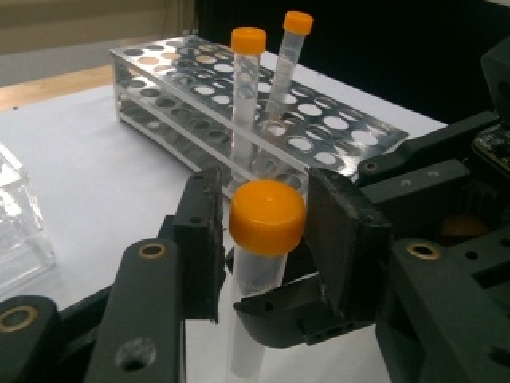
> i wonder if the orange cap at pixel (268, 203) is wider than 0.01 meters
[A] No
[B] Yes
B
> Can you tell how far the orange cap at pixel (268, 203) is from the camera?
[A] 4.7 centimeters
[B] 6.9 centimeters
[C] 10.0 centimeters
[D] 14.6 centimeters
C
